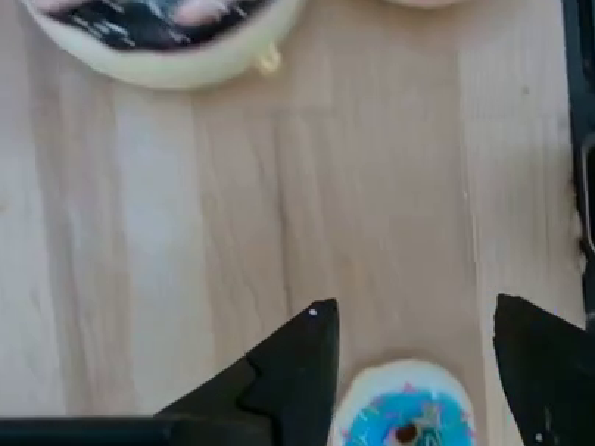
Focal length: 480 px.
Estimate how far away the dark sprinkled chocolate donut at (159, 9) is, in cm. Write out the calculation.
Actual size ≈ 6.8 cm
Opposite edges: (36, 22), (293, 22)
Apparent size = 293 - 36 = 257 px
Distance = focal length × actual size / apparent size = 480 × 6.8 / 257 = 12.7 cm
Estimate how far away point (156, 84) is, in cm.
13.9
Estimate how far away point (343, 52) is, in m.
0.165
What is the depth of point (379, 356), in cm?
16.8
